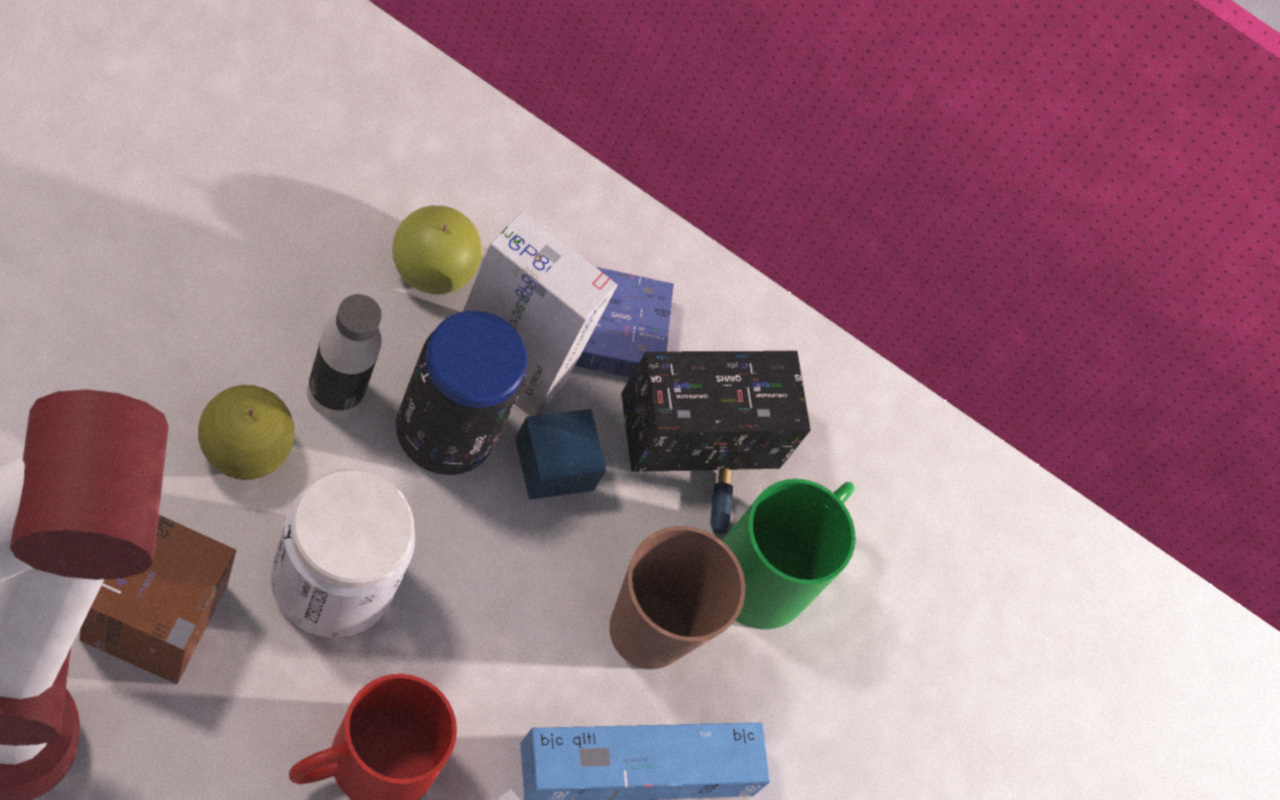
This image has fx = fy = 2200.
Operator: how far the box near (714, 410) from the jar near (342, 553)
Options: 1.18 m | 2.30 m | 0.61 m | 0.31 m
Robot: 0.31 m
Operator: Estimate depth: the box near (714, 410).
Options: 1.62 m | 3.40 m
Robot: 1.62 m
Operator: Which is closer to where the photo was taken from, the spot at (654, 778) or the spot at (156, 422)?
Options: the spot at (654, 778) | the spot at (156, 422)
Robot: the spot at (156, 422)
